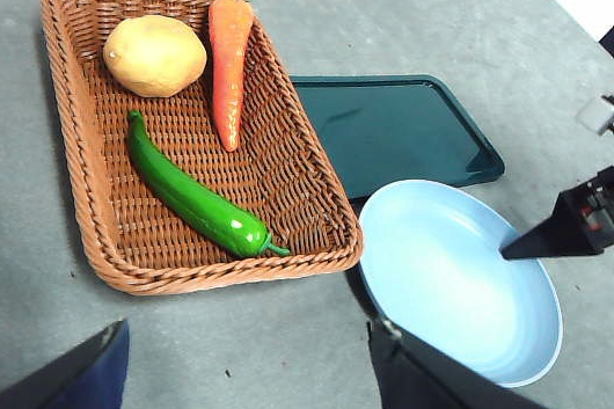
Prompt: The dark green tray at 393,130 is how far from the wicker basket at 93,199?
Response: 35.2cm.

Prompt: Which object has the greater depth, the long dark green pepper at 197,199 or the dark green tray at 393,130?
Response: The dark green tray.

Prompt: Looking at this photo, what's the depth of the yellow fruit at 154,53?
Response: 40.7cm.

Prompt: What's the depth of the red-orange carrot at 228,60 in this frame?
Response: 44.8cm.

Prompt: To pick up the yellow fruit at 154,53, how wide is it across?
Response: 8.3cm.

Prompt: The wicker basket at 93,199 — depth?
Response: 32.8cm.

